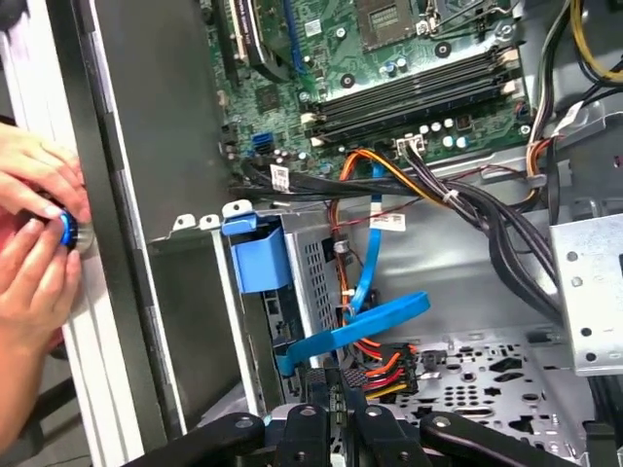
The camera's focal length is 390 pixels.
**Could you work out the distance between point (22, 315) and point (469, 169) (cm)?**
~45.8 cm

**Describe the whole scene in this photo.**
An open computer case shows a green circuit board, memory slots, bundles of cables and bare metal panels. A black gripper reaches in from the bottom edge, near a blue cable and some red, orange and yellow wires. At the left, a person's hands are holding a small object outside the case.

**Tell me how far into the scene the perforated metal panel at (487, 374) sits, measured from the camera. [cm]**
~25.7 cm

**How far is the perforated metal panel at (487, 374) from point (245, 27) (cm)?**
~28.8 cm

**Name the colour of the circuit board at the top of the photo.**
Green

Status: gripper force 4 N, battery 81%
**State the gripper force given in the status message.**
4 N

